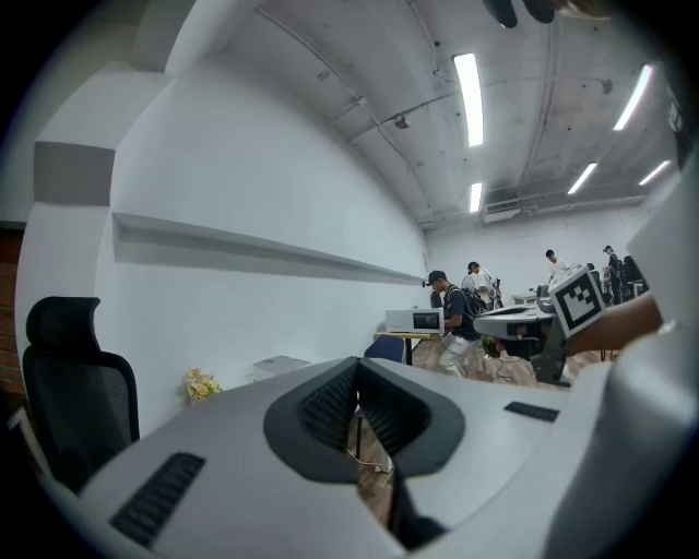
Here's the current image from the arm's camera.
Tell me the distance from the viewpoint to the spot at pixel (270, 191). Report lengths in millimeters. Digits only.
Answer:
825
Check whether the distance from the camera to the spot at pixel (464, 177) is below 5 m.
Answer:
Yep.
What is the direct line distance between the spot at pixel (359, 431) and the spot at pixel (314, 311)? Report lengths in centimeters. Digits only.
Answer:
96.5
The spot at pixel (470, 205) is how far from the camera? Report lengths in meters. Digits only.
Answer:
2.977
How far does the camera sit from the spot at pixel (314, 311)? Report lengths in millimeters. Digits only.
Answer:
1184
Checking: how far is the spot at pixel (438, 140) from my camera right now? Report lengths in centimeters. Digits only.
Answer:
190.3
